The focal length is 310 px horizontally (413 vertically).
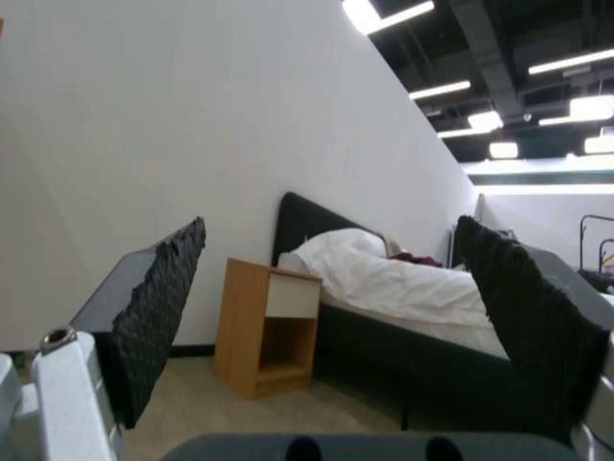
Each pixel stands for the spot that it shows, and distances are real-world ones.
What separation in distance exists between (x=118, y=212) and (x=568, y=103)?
6.651m

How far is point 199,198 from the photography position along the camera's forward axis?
1.647 metres

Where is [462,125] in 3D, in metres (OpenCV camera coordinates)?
(3.208, -1.640, 6.482)

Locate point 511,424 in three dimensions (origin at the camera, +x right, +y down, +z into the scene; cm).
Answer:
(75.2, 54.1, 114.8)

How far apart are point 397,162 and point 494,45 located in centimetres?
255.7

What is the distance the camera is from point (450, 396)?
1264mm

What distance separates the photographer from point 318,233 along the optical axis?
88.68 inches

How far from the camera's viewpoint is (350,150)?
2.584 metres

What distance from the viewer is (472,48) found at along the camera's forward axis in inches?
177.05

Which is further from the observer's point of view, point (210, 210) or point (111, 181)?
point (210, 210)

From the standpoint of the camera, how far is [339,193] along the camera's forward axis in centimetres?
252.0

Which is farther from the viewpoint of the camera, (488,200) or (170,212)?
(488,200)

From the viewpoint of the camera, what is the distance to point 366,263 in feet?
5.230

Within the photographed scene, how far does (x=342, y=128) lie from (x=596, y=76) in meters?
4.869

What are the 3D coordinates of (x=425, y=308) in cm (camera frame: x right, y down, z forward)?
(50.4, 25.3, 133.8)

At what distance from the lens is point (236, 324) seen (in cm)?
143.7

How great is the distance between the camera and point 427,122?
3682 mm

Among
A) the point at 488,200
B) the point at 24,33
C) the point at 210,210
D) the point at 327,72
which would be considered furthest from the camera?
the point at 488,200

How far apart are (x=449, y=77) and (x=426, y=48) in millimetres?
599

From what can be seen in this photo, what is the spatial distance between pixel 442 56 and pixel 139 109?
5.392 meters

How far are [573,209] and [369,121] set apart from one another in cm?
358.3

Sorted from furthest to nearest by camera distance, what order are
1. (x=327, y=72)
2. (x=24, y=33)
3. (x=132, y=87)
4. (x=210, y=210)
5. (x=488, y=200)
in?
(x=488, y=200) > (x=327, y=72) > (x=210, y=210) > (x=132, y=87) > (x=24, y=33)

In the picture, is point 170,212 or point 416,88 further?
point 416,88
